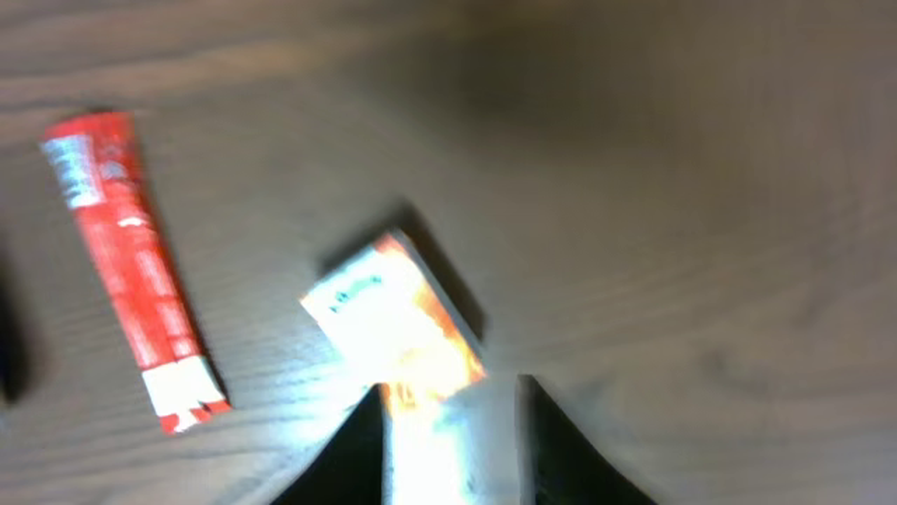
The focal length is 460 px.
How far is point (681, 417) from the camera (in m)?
0.238
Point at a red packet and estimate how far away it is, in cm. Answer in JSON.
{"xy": [88, 142], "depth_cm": 20.3}
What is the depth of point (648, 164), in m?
0.221
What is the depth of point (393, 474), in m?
0.238
